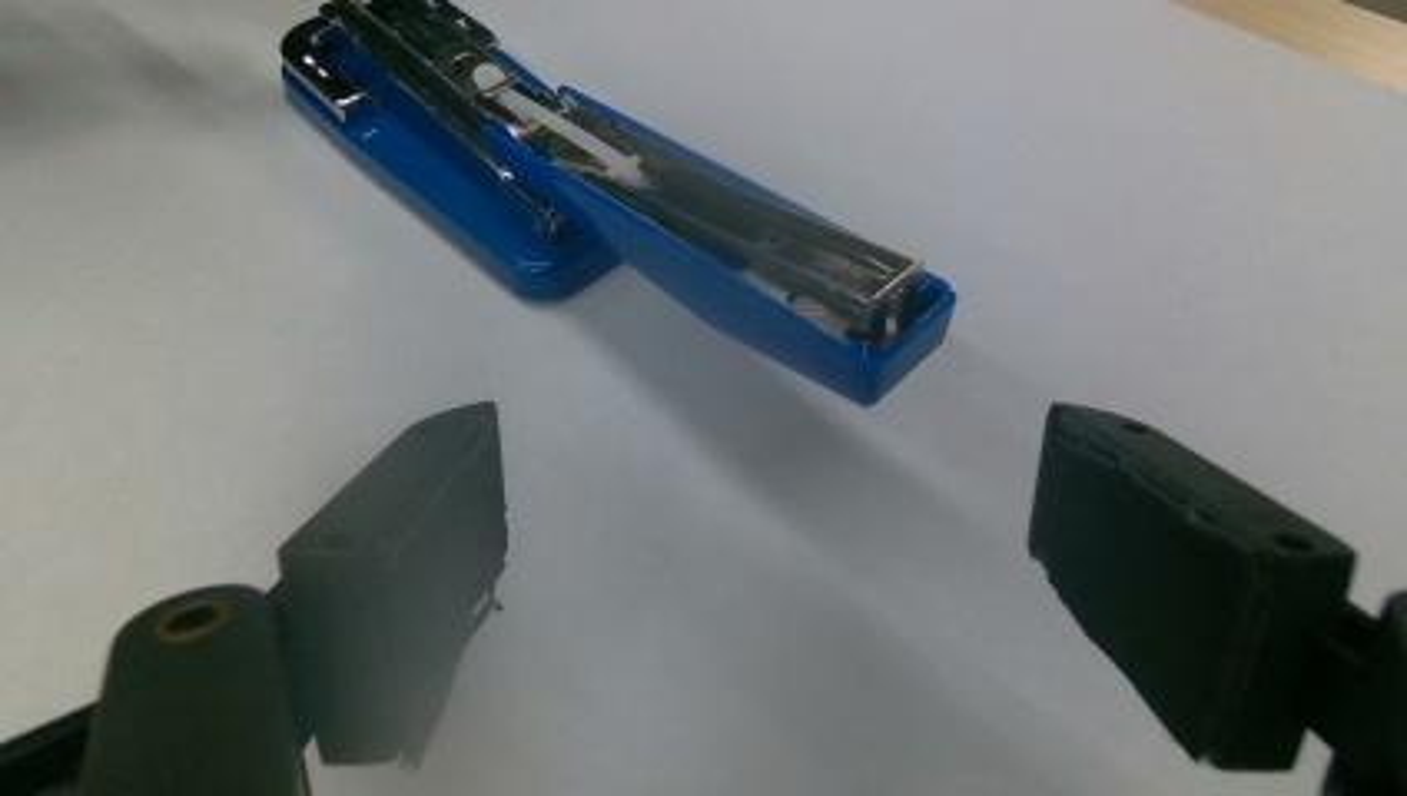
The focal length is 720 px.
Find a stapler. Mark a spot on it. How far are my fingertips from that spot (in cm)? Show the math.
Where the fingertips would meet: pixel (759, 439), depth ≈ 11.2 cm
Stapler: pixel (549, 184), depth ≈ 16.0 cm
Forward = object depth - fingertip depth = 16.0 - 11.2 = 4.8 cm
Right of the fingertips ≈ -4.3 cm
Down from the fingertips ≈ -5.4 cm
Straight-line distance = √(forward² + right² + down²) = √(4.8² + (-4.3)² + (-5.4)²) = 8.4 cm
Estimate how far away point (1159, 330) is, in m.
0.177
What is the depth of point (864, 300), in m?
0.113
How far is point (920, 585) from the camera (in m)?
0.140
